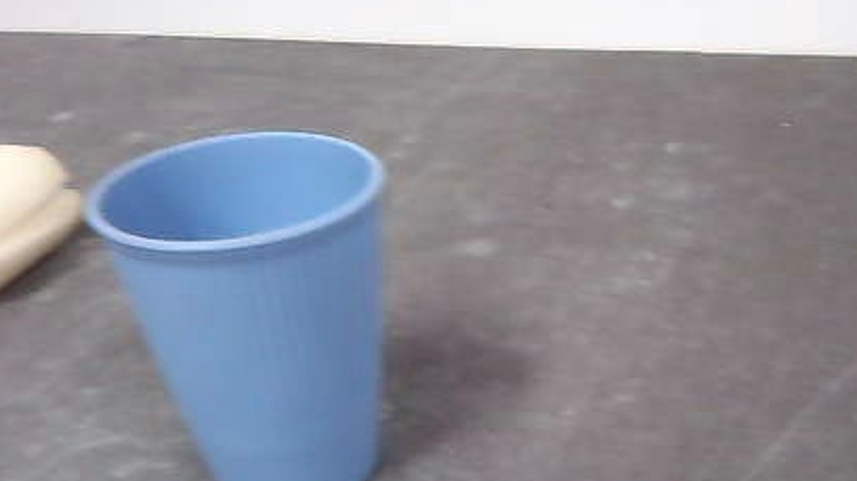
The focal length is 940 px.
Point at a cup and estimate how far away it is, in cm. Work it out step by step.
Location: (257, 316)
Opposite edges: (137, 323), (383, 323)
Apparent size = 383 - 137 = 246 px
Physical size ≈ 7.1 cm
Distance = focal length × physical size / apparent size = 940 × 7.1 / 246 = 27.1 cm
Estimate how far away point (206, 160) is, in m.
0.30
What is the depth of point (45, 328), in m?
0.42
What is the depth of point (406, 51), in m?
0.74
